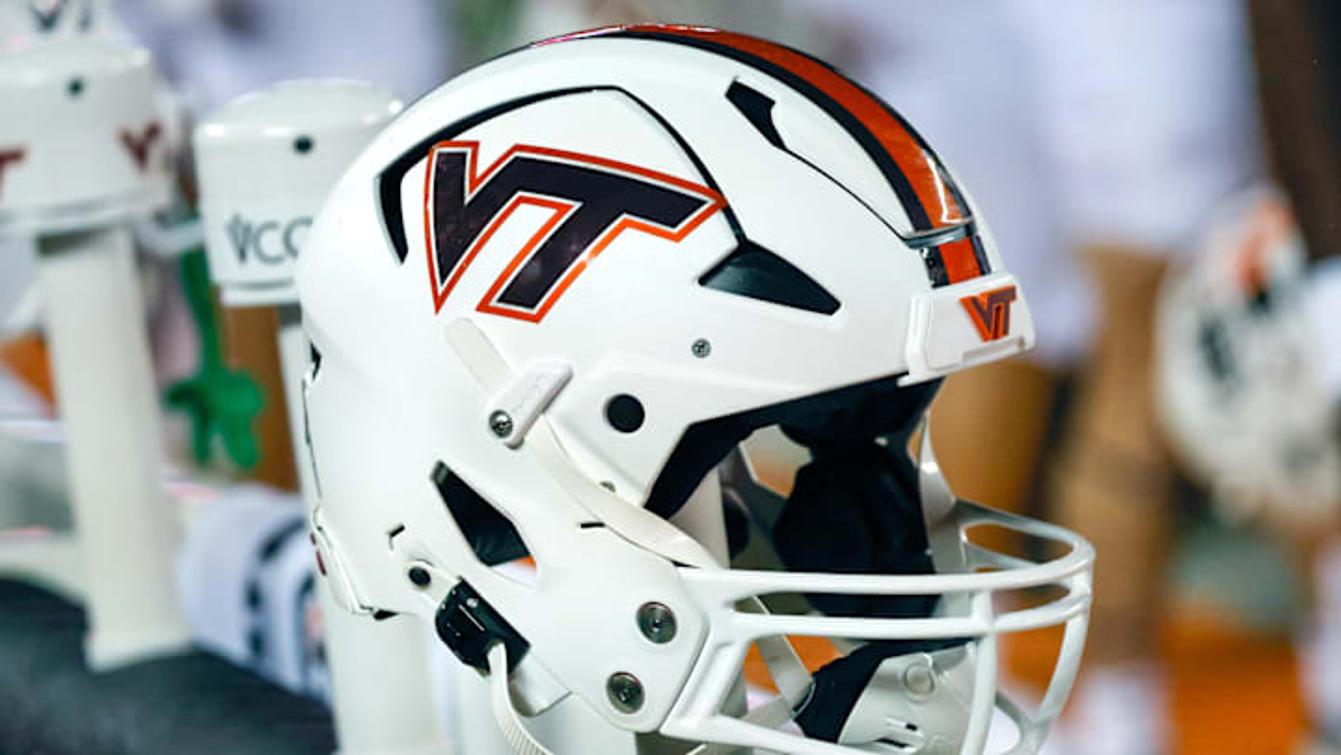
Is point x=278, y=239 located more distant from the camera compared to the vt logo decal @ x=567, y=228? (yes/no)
yes
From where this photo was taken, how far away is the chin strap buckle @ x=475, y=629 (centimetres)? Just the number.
100.6
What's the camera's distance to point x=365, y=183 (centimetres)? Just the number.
104.2
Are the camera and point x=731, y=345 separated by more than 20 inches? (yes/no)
yes
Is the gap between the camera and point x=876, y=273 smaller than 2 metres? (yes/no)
yes
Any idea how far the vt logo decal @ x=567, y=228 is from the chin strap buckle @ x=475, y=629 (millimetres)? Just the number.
164
